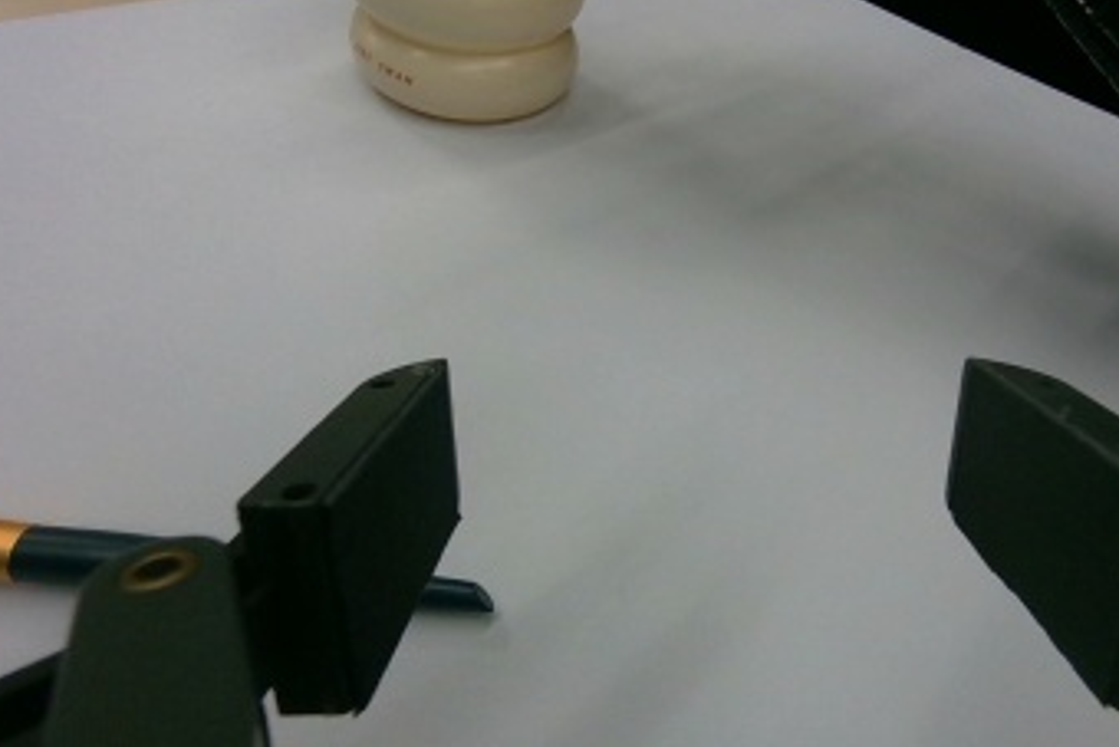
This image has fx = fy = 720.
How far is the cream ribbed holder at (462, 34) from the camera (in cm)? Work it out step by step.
True span ≈ 9.6 cm
Opposite edges: (350, 39), (574, 39)
Apparent span = 574 - 350 = 224 px
Depth = focal length * true span / apparent span = 720 * 9.6 / 224 = 30.9 cm
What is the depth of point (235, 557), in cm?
6.7
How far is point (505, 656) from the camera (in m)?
0.166
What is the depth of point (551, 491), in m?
0.199
